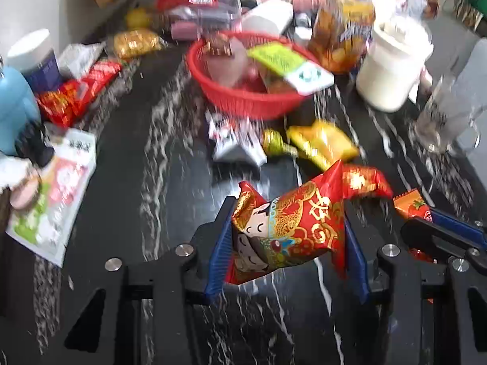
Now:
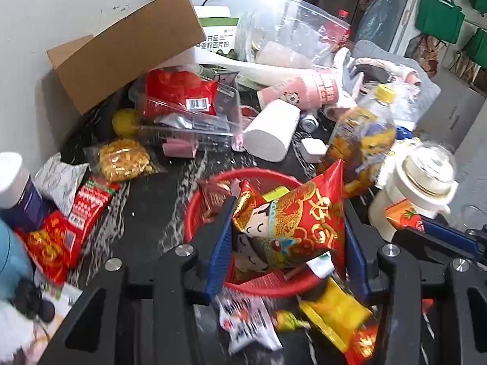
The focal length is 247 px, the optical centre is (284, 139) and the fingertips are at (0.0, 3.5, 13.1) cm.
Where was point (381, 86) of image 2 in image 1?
out of view
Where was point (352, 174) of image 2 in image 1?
[337, 43]
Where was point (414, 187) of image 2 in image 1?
[389, 39]
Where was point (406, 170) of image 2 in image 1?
[383, 30]
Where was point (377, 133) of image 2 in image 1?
[356, 4]
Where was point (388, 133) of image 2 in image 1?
[367, 6]
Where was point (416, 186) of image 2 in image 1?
[391, 38]
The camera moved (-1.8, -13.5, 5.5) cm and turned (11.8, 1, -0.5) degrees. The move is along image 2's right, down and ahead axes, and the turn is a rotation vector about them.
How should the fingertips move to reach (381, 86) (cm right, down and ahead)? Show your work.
Same point in image 1: out of view, so can't triangulate
Depth ≈ 33.1 cm
Right of the camera ≈ 14.0 cm
Down from the camera ≈ -7.7 cm
Offset = (right, down, depth) − fingertips = (14.0, -7.7, 33.1) − (0.0, 3.5, 13.1) = (14.0, -11.2, 20.0) cm
Between the fingers? no
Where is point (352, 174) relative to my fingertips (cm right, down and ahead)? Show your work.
Same point in image 1: (337, 43)
Lens distortion: too large to triangulate
Depth ≈ 36.4 cm
Right of the camera ≈ 10.3 cm
Down from the camera ≈ 5.2 cm
Offset = (right, down, depth) − fingertips = (10.3, 5.2, 36.4) − (0.0, 3.5, 13.1) = (10.3, 1.7, 23.3) cm
Between the fingers? no
